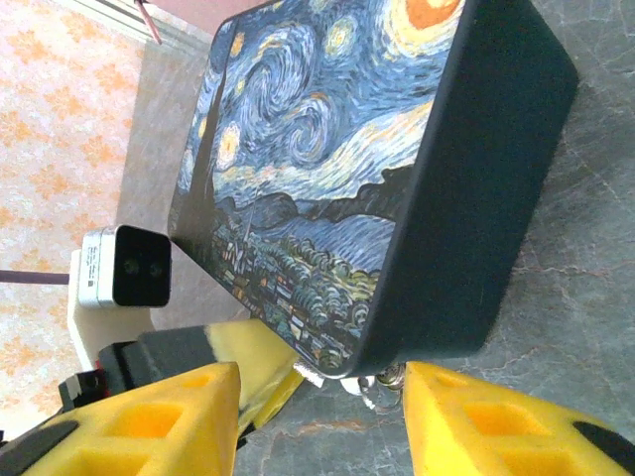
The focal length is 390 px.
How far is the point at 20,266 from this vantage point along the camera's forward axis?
2.020 feet

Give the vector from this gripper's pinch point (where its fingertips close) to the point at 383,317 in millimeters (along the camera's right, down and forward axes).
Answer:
(16, -13, 12)

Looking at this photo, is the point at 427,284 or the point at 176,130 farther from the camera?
the point at 176,130

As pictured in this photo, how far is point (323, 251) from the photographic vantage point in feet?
0.397

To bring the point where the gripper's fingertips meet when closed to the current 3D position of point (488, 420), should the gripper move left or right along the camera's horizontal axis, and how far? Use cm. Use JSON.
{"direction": "right", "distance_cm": 3.1}

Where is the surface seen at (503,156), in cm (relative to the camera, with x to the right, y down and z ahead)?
(5.7, -2.5, 12.1)

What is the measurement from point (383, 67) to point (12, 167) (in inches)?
28.31

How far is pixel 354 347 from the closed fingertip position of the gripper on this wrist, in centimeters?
1.6

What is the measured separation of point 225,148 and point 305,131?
61 mm

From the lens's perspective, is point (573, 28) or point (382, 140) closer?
point (382, 140)

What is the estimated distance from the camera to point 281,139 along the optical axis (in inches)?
5.88

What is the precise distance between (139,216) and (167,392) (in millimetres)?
515

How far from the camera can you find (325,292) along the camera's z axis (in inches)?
4.63

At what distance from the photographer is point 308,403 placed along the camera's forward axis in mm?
225

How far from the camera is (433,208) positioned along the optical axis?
0.105m

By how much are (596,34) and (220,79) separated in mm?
165

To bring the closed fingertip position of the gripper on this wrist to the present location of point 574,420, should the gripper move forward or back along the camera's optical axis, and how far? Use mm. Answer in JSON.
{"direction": "back", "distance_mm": 29}

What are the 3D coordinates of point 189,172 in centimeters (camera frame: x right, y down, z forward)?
(-7.4, -3.5, 21.7)

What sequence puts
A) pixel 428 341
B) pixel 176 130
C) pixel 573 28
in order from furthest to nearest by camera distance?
pixel 176 130 > pixel 573 28 > pixel 428 341

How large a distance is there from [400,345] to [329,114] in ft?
0.252

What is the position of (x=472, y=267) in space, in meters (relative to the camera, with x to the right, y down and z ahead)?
(0.050, 0.011, 0.128)

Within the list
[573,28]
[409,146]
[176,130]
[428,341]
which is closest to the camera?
[409,146]

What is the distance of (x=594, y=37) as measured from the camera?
141 mm

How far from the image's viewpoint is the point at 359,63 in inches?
4.79

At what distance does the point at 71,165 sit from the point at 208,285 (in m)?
0.493

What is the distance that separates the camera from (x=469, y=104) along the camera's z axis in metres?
0.103

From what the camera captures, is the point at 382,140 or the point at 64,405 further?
the point at 64,405
